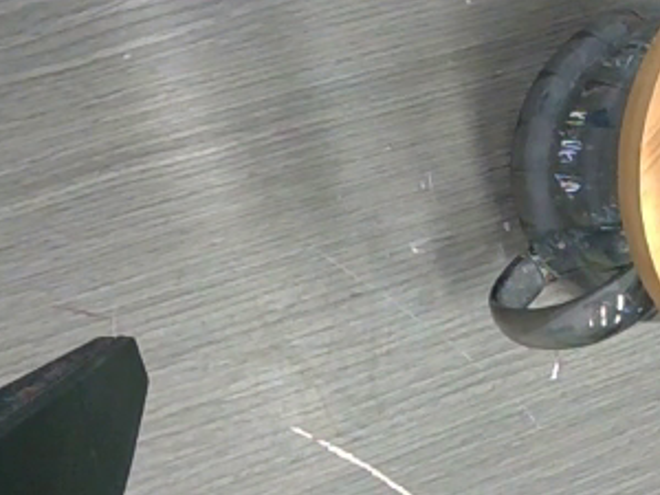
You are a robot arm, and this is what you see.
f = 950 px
Could you estimate how far point (581, 271) is from the camera? (Unit: m) Return JSON.
Answer: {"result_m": 0.291}
Q: distance between point (93, 359) and point (581, 271)? (Unit: m) Return JSON.
Answer: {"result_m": 0.192}
how much further is point (75, 304) than point (93, 359) from the cam
(Unit: m) Return JSON.
Answer: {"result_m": 0.173}
I want to know how far point (232, 9) is from the camera. (Unit: m) Return JSON.
Answer: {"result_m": 0.305}
From the camera, how far is point (641, 458)? (Unit: m) Return JSON.
Answer: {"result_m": 0.355}
Give the depth of point (34, 38) relative to the camera. (Unit: m) Return JSON.
Answer: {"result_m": 0.296}
From the viewpoint of this shot, is point (595, 245) under 0.2 meters away? Return JSON.
Answer: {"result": false}
